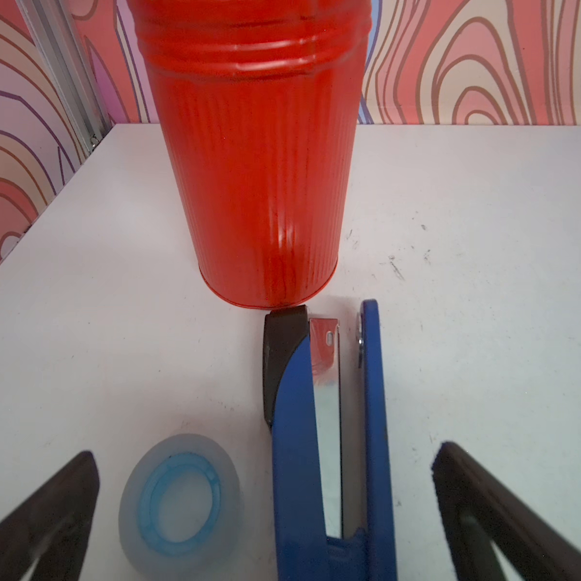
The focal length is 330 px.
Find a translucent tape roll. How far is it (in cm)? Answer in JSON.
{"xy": [182, 501], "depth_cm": 14.7}
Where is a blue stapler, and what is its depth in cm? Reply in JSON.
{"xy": [318, 555], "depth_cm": 11.7}
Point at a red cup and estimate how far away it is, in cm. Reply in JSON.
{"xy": [253, 67], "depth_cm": 11.6}
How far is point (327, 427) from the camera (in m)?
0.145
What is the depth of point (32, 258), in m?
0.264
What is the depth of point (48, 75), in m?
0.369
